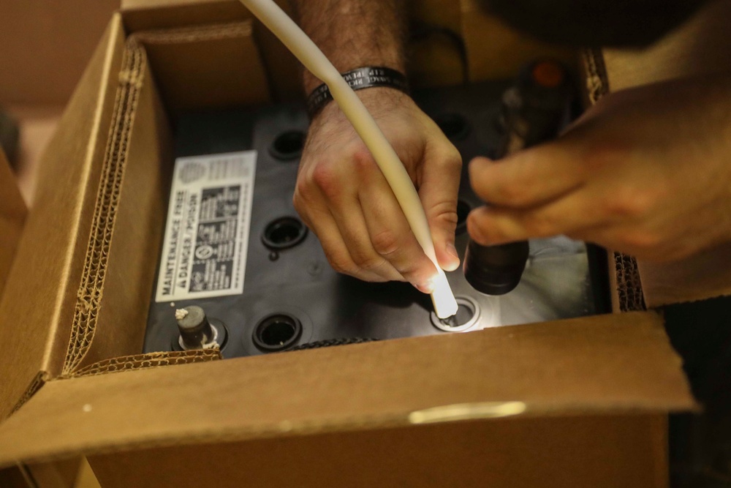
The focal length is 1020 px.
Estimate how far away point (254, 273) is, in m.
0.75
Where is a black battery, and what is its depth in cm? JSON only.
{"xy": [297, 257], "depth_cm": 75.4}
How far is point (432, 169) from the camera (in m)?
0.66
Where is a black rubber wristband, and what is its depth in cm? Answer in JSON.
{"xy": [358, 84], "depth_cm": 73.8}
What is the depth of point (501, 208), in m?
0.55
